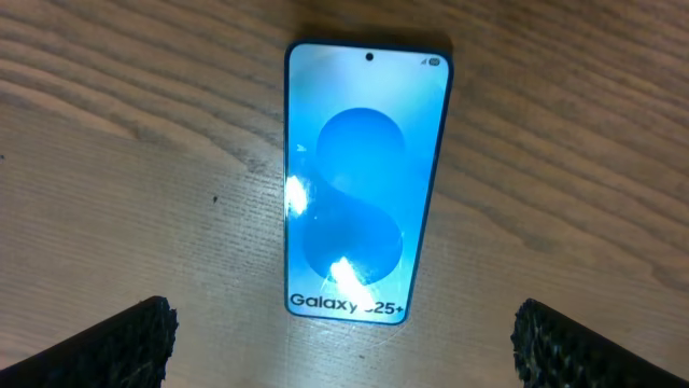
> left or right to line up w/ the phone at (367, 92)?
right
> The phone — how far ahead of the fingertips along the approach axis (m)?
~0.093 m
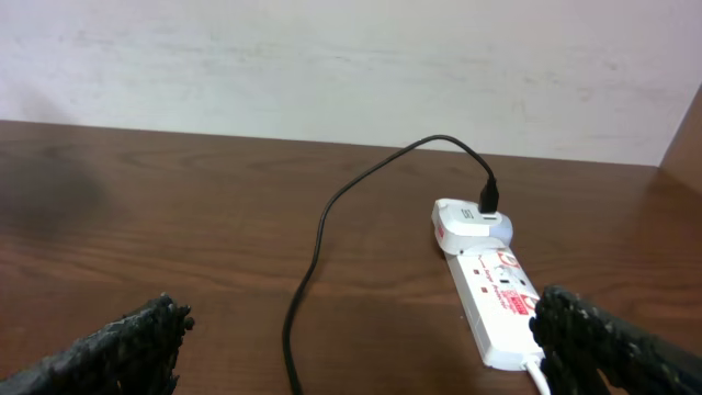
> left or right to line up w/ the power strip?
right
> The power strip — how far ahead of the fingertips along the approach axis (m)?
~0.165 m
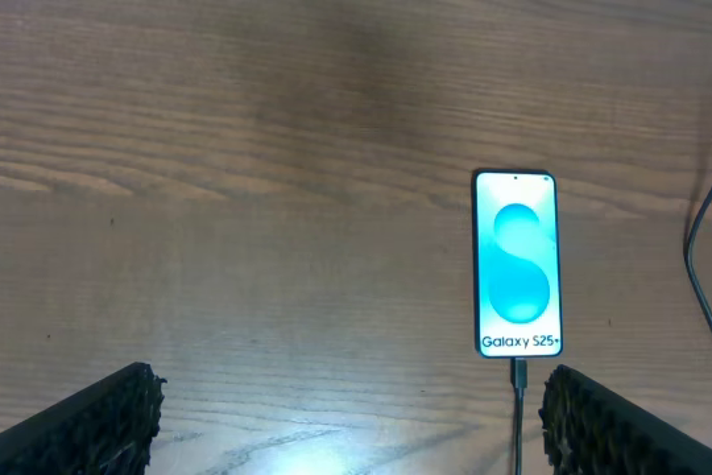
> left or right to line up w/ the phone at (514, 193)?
right
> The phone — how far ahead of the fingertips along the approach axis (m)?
~0.278 m
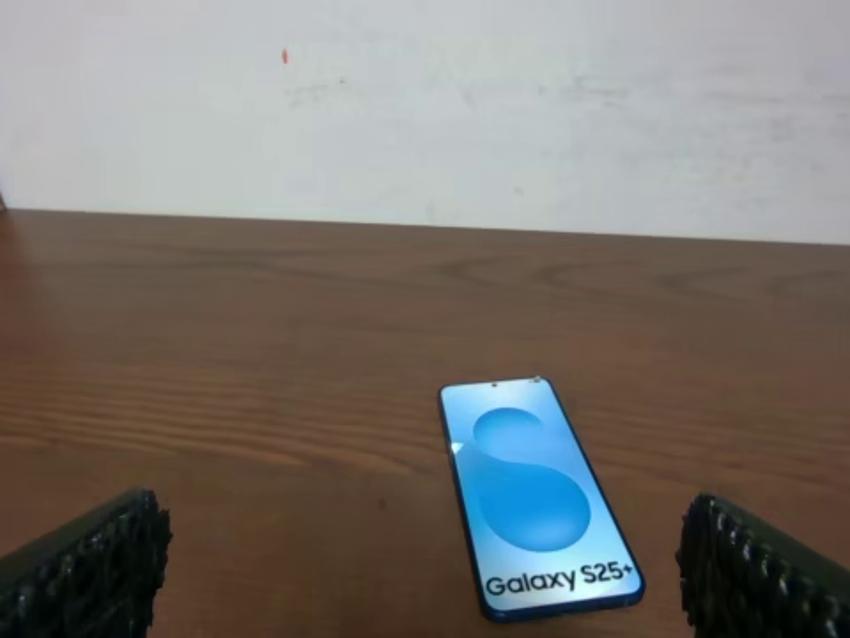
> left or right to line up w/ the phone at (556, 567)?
right
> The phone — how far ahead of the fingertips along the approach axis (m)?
~0.114 m
